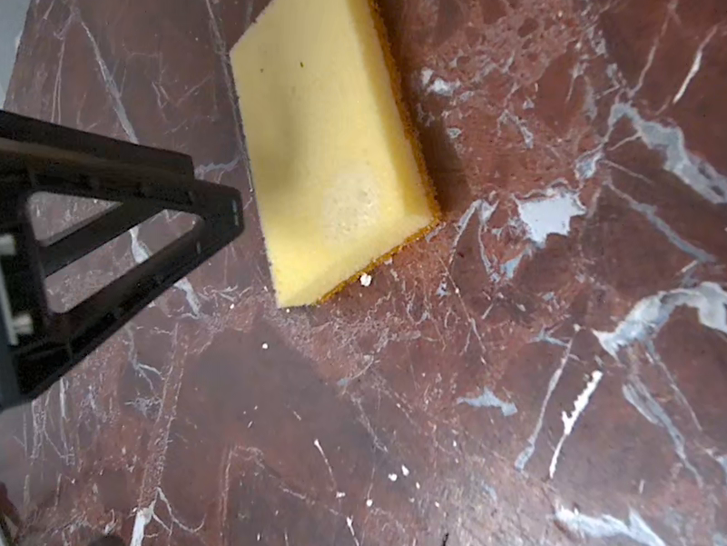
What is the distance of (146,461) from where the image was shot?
1.105 ft

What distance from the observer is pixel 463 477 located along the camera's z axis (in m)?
0.196

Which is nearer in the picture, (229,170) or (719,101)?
(719,101)

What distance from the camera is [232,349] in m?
0.290

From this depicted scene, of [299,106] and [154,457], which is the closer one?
[299,106]

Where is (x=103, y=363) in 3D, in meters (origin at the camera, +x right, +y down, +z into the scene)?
(-0.149, 0.047, 0.383)

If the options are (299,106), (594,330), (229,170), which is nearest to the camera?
(594,330)

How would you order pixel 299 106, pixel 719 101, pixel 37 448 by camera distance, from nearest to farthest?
pixel 719 101, pixel 299 106, pixel 37 448

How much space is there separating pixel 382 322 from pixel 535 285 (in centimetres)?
6.4

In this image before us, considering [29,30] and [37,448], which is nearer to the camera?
[37,448]

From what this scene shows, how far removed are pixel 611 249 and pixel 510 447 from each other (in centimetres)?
6.3

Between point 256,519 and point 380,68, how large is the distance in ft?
0.582

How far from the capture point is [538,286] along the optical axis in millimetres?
180

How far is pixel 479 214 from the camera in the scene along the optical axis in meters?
0.197

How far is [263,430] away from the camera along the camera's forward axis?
0.271m

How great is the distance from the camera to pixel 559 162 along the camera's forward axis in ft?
0.579

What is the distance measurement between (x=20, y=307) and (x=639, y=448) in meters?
0.167

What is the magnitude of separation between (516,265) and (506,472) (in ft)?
0.189

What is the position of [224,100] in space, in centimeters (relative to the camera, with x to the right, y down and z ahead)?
(-6.9, -8.3, 31.4)

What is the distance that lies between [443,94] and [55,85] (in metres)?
0.383

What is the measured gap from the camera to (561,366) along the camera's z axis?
17.4 cm

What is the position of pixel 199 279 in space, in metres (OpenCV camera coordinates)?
(-0.079, 0.001, 0.316)

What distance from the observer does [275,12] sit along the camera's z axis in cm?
25.0
